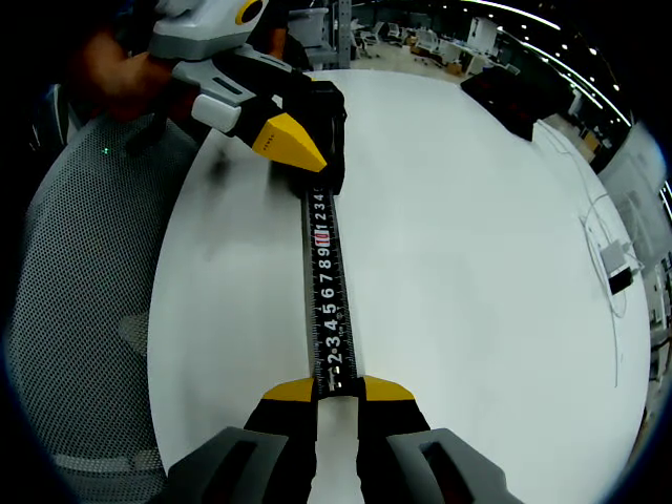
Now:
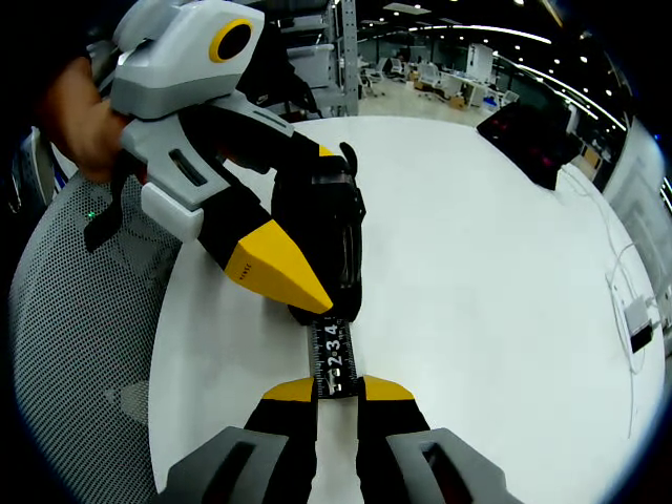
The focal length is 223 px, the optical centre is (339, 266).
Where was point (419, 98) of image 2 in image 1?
[415, 62]
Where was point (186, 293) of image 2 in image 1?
[198, 193]
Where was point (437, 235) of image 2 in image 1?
[409, 147]
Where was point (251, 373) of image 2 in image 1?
[254, 238]
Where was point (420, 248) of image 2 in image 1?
[395, 154]
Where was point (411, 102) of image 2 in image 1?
[406, 65]
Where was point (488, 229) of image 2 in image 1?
[456, 150]
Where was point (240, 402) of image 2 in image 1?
[242, 264]
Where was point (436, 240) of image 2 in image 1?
[408, 150]
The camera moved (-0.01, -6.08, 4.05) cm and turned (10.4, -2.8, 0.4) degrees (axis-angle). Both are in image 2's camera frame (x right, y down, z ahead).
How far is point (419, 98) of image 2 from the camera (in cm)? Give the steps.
Same point in image 1: (415, 62)
Lens distortion: too large to triangulate
Estimated depth ≈ 260.5 cm
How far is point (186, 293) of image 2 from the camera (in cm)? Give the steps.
Same point in image 1: (198, 193)
Lens distortion: too large to triangulate
Estimated depth ≈ 16.0 cm
